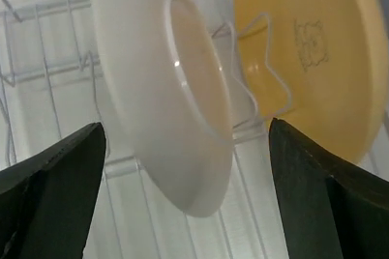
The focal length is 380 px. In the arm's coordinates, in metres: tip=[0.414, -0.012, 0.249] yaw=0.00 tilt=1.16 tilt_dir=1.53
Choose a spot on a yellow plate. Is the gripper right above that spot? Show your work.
Yellow plate: at (315, 29)
Where the gripper would land: (174, 167)
Offset right in the image ≈ 0.099 m
Offset up in the image ≈ 0.089 m
Image right, in the arm's axes = (cos(yaw), sin(yaw)) = (cos(0.00), sin(0.00)) = (1.000, 0.000)
Image up, in the arm's axes = (-sin(yaw), cos(yaw)) = (0.000, 1.000)
Move = offset right · image right + offset up · image up = 0.099 · (1.000, 0.000) + 0.089 · (0.000, 1.000) = (0.099, 0.089) m
New position = tip + move = (0.414, -0.012) + (0.099, 0.089) = (0.513, 0.077) m
Distance to move = √(0.099² + 0.089²) = 0.133 m
Lined up (within 0.02 m)? 0.133 ≥ 0.02, so no
